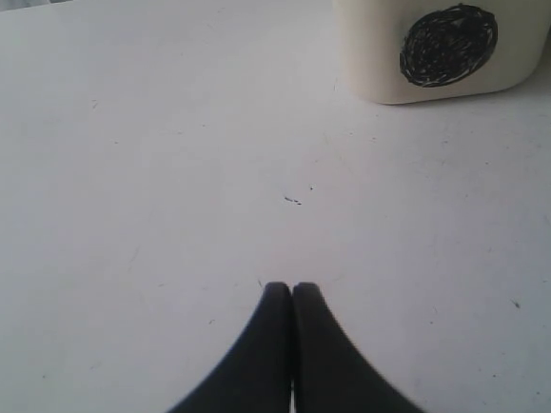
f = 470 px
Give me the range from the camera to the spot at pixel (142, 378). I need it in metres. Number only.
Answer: 0.247
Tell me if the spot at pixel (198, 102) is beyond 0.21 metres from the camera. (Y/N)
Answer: Y
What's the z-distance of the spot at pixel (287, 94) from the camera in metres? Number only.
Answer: 0.412
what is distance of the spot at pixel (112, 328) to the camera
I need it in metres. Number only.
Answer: 0.272
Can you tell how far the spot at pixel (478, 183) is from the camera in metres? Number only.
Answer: 0.303
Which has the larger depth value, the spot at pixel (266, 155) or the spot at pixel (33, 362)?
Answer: spot at pixel (266, 155)
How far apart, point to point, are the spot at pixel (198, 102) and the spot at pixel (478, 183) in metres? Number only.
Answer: 0.251
